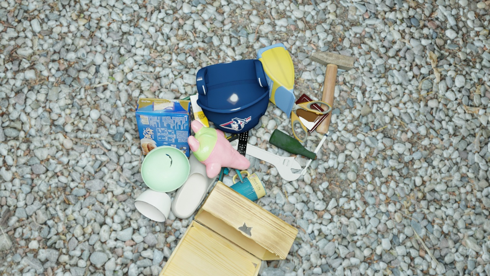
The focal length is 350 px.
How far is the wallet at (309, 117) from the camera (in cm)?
123.7
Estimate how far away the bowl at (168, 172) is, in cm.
111.5
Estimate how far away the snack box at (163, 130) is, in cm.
110.9
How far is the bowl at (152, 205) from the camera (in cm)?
112.5
